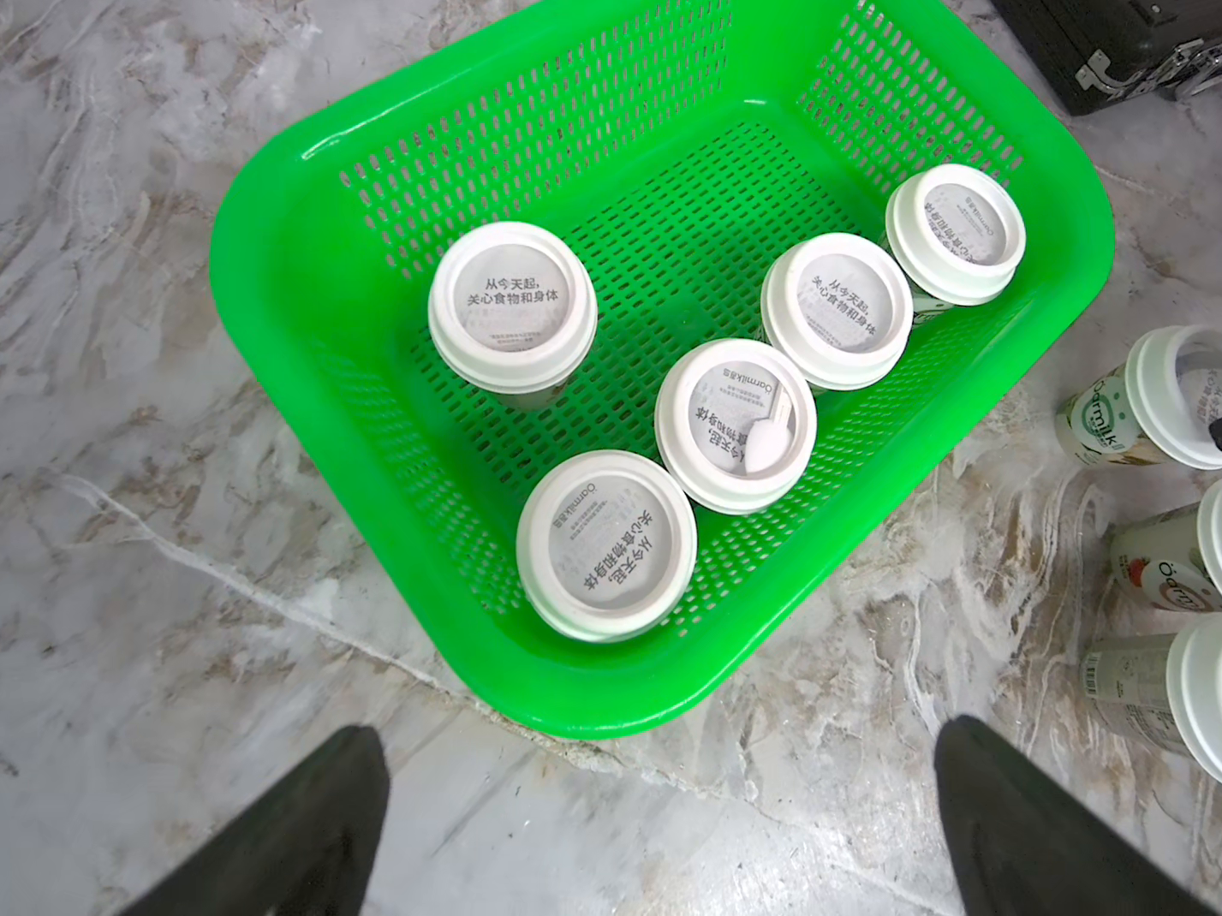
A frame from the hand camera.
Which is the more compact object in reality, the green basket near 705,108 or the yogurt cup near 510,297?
the yogurt cup
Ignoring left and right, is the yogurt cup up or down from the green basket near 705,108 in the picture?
down
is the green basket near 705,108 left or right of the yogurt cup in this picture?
right
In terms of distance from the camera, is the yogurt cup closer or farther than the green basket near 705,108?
closer
